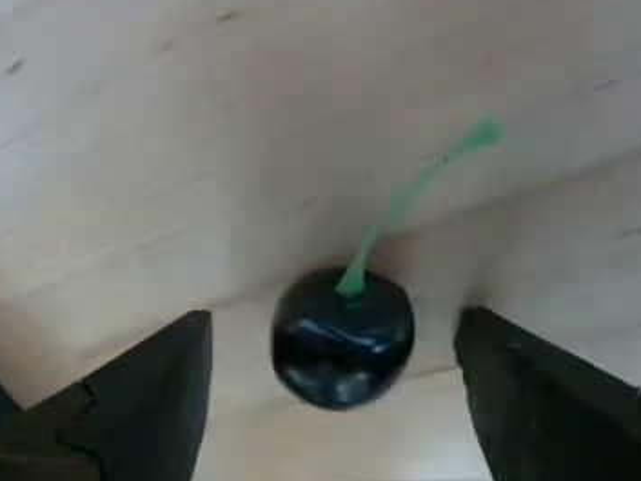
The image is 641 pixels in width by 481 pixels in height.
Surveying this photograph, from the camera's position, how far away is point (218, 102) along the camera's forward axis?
0.281ft

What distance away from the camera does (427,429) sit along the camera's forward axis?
0.11 meters

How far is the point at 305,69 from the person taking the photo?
8.1 cm

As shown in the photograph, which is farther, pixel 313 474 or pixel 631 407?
pixel 313 474

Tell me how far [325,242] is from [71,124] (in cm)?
4.5

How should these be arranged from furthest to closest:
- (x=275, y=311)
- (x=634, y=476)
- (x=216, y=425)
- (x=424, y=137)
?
(x=216, y=425), (x=275, y=311), (x=424, y=137), (x=634, y=476)

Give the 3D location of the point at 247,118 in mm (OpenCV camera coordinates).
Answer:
(-11, -18, 86)

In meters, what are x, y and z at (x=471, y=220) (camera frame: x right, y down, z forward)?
(0.022, -0.003, 0.089)

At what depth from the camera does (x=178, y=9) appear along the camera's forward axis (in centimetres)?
7.9

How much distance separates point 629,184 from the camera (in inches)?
3.23

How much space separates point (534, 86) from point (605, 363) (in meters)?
0.05

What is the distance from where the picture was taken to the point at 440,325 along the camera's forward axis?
0.10 m

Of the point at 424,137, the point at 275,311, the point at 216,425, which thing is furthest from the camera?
the point at 216,425

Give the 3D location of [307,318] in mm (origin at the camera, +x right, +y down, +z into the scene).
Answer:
(-2, 12, 90)

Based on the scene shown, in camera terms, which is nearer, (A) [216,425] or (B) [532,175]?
(B) [532,175]

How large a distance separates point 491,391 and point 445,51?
5.1 cm

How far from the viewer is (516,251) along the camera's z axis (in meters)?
0.09

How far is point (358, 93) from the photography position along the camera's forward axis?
8.2 centimetres

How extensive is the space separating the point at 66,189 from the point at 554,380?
8.2cm

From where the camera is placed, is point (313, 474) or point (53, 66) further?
point (313, 474)

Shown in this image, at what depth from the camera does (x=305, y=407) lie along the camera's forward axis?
117 mm

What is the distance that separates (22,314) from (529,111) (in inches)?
4.07

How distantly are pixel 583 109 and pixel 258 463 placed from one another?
0.320ft
